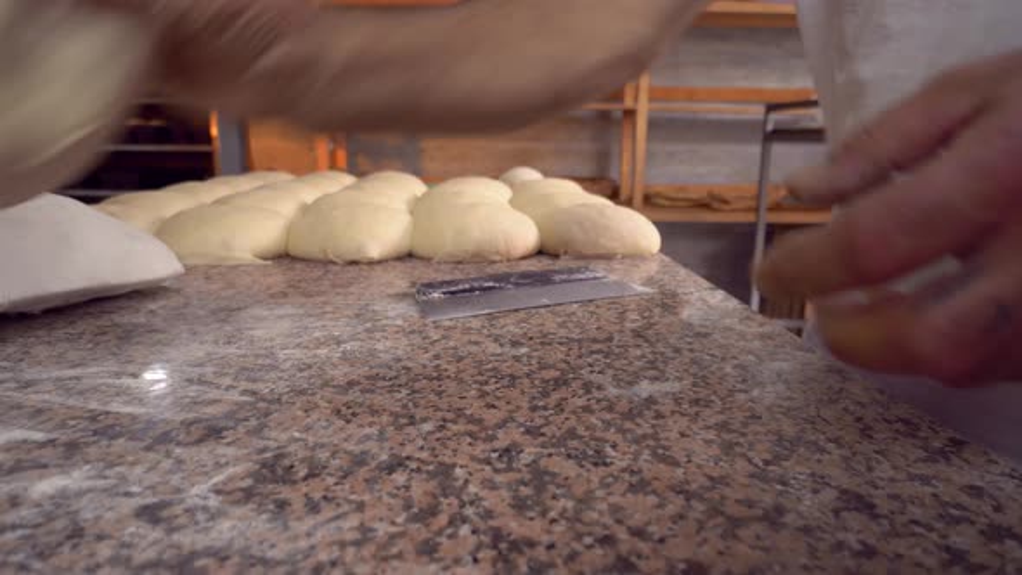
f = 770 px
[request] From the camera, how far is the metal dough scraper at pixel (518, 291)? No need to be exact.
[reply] 0.57 m
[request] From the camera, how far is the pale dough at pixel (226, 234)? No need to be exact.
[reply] 0.71 m
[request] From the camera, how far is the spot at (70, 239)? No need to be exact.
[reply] 0.53 m
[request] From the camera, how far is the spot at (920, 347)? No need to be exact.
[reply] 0.24 m
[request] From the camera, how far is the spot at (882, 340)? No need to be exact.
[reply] 0.25 m
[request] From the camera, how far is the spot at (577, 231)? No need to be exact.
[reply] 0.73 m
